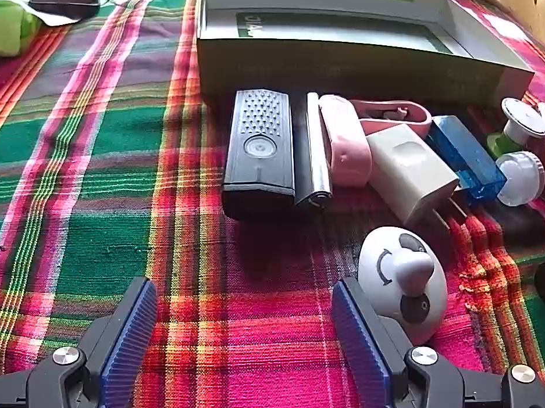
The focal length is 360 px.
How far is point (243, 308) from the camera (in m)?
0.12
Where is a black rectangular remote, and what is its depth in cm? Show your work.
Position in the image: (259, 167)
Endpoints: (227, 154), (292, 154)
Size in the image = 292 - 227 = 65 px
Actual size ≈ 2.6 cm
Depth = focal length * actual size / size in the image = 360 * 2.6 / 65 = 14.4 cm
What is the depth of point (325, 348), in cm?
11.2
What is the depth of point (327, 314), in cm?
12.1
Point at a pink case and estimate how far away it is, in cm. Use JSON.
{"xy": [349, 151], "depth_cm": 14.4}
